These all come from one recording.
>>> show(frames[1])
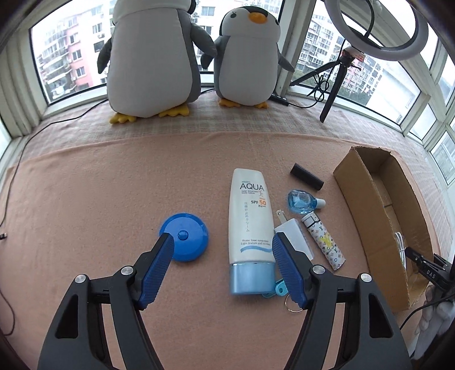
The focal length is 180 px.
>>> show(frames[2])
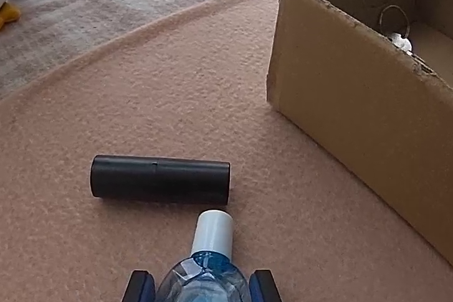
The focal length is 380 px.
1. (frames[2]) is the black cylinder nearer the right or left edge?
Left.
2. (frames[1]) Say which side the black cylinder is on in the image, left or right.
Right.
